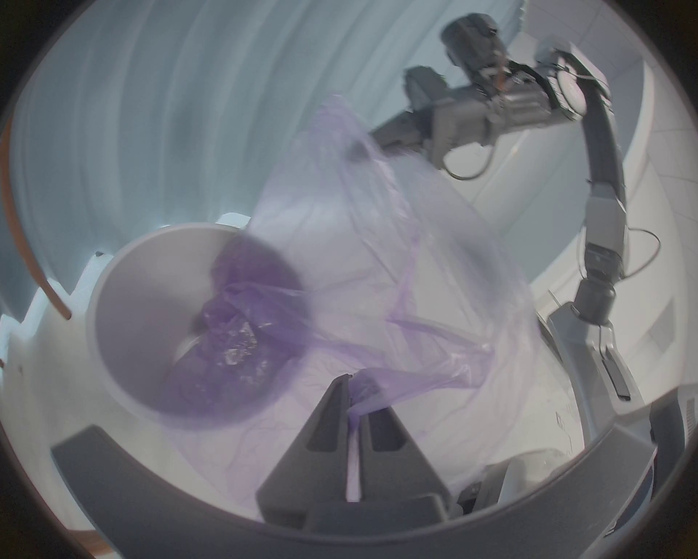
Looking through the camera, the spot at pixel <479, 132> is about 113 mm away.
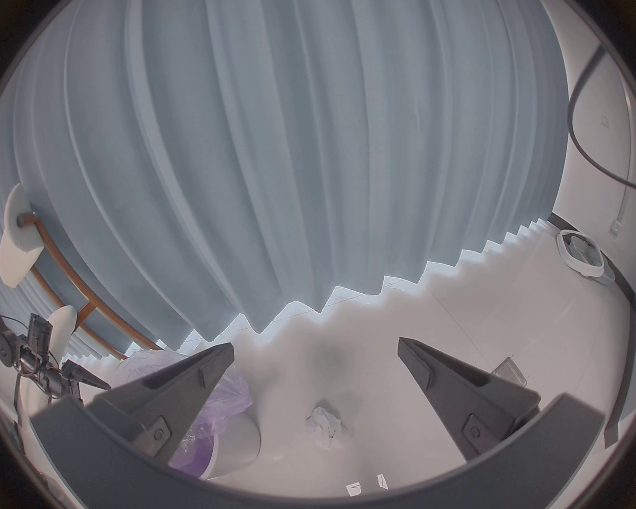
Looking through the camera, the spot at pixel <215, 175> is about 328 mm away.
